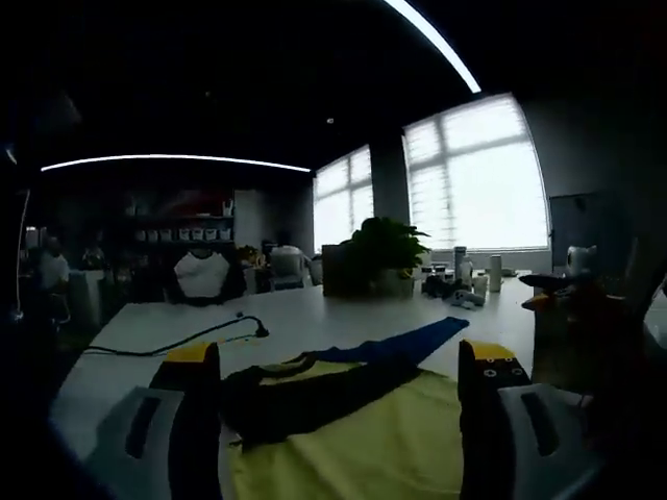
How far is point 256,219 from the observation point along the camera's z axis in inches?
204.04

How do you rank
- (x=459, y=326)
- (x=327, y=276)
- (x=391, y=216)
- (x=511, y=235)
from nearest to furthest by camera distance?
(x=459, y=326) < (x=327, y=276) < (x=511, y=235) < (x=391, y=216)

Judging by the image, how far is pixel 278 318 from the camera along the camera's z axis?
704 mm

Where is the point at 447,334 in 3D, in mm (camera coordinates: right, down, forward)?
(272, 225, 482)

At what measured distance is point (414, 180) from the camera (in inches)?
107.93

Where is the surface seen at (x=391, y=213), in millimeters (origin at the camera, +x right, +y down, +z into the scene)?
(707, -485, 3026)

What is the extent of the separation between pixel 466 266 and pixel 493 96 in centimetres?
229.7

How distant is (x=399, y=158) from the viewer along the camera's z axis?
2858mm

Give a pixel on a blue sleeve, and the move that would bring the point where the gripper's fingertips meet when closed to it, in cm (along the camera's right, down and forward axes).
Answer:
(401, 344), offset (14.3, 17.5, 33.7)

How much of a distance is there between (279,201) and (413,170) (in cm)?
396.6

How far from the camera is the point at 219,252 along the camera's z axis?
1.101m

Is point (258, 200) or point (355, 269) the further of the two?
point (258, 200)

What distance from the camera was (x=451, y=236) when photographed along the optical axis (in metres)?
2.379

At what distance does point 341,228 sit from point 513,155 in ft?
10.045

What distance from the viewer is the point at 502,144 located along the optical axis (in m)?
1.731

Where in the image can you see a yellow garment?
(354, 443)

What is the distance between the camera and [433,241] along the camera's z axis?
2.573m

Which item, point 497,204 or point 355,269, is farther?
point 497,204

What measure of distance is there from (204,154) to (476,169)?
166.97 inches
